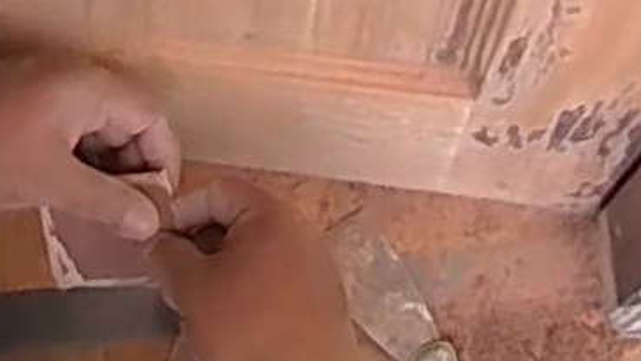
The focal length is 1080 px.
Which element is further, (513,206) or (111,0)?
(513,206)

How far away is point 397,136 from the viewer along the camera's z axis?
0.600 metres

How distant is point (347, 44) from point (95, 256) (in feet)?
0.526

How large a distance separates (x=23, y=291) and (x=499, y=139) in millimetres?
294

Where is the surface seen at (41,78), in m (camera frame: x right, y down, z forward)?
(-0.126, -0.046, 0.485)

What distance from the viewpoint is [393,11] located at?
1.637 feet

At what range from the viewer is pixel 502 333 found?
647 millimetres

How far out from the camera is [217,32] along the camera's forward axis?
1.734 feet

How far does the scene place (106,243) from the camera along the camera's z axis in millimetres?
527

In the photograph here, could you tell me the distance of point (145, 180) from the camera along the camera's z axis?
1.666ft

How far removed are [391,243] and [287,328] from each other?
0.215 metres

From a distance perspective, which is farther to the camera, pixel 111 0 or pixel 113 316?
pixel 113 316

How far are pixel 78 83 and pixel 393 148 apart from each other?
0.198m

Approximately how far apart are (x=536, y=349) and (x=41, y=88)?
33.2 centimetres

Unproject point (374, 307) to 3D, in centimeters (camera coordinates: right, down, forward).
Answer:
(3.2, 7.6, 64.5)

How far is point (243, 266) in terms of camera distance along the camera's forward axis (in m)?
0.465

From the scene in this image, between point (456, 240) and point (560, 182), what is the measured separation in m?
0.071

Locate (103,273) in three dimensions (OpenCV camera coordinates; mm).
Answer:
(-107, 46, 523)

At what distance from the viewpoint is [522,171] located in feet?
2.041

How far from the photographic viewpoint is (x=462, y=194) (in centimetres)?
66.3

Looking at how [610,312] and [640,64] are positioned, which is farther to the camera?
[610,312]
